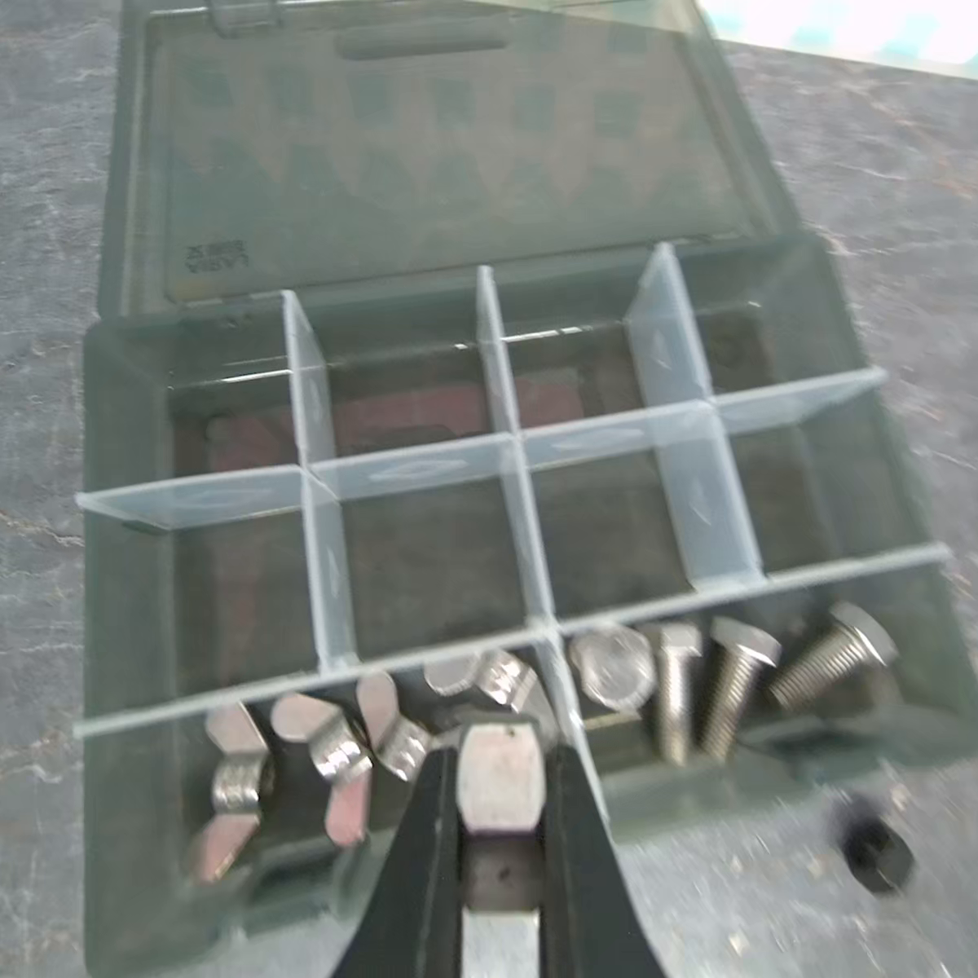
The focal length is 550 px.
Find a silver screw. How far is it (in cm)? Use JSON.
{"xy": [856, 646], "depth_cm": 21.9}
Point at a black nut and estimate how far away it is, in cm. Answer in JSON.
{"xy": [877, 853], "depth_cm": 20.7}
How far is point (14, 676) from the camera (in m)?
0.213
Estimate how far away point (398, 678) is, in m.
0.218
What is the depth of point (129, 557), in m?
0.199
